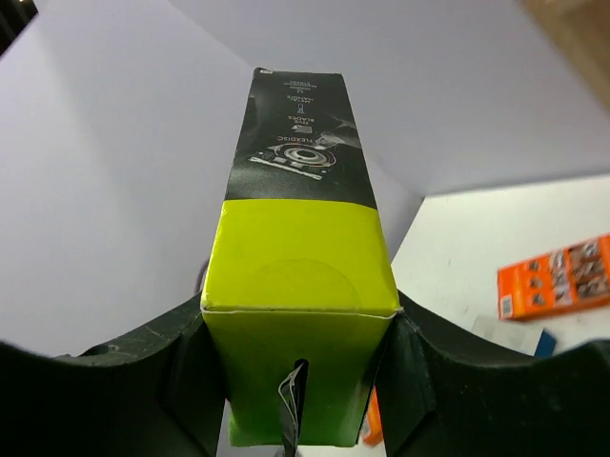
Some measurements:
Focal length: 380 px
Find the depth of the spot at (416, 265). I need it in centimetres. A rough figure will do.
88 centimetres.
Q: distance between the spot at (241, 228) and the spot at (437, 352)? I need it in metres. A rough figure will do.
0.07 metres.
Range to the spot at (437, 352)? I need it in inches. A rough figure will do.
3 inches.
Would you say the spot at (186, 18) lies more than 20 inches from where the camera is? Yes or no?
Yes.
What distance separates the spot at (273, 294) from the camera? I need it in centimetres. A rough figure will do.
10 centimetres.
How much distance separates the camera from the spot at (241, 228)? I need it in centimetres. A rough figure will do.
11 centimetres.
